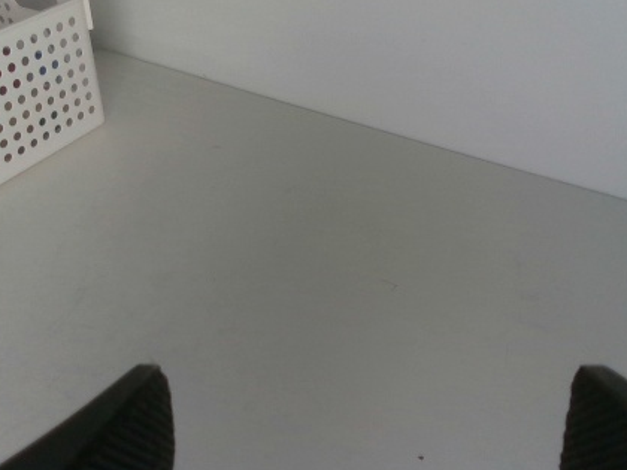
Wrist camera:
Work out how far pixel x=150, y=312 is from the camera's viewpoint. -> about 20.8 inches
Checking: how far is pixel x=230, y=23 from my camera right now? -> about 30.1 inches
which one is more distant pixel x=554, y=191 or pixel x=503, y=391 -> pixel x=554, y=191
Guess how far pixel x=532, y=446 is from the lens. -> about 16.7 inches
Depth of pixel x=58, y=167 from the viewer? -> about 27.5 inches
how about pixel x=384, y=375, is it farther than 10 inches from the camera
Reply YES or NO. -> YES
